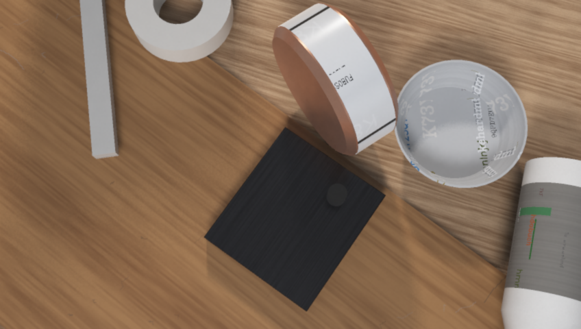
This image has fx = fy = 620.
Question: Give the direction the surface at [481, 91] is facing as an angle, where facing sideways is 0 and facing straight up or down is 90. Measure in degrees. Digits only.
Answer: 27

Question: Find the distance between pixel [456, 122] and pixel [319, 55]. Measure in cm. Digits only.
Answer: 12.2

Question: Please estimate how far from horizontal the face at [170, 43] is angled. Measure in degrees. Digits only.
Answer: 0

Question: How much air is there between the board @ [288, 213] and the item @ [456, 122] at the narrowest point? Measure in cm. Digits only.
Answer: 2.4

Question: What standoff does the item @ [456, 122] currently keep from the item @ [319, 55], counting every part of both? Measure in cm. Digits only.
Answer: 0.4

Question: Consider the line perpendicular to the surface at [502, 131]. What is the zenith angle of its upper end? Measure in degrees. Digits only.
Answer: 61

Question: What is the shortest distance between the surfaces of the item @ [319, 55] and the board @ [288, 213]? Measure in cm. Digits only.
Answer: 0.6

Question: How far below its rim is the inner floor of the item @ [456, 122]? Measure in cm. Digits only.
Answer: 2.0

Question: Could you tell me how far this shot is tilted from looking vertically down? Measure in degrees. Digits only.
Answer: 14

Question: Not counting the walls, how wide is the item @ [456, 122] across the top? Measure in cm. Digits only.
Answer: 7.8

